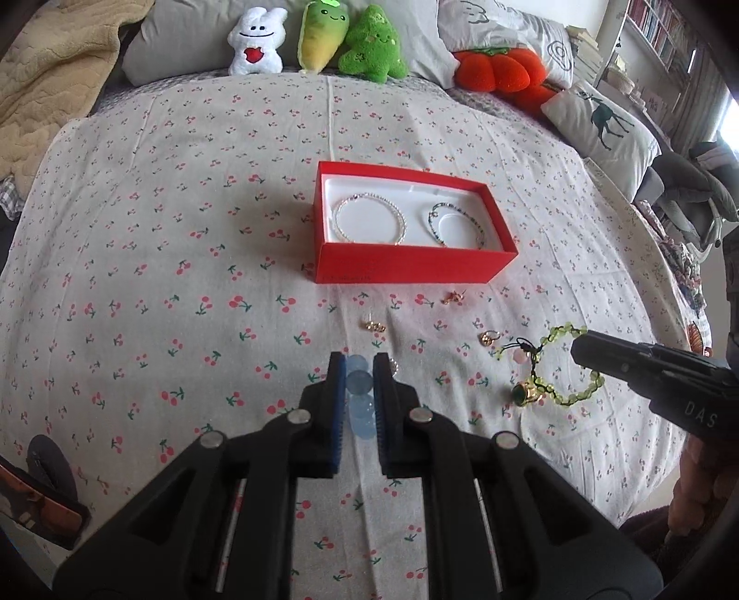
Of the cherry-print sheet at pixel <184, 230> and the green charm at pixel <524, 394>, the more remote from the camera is the cherry-print sheet.
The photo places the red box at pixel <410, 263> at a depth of 22.4 centimeters.
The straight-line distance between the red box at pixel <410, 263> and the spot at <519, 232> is 20.4 centimeters.
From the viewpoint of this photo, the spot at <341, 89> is 37.5 centimeters away.
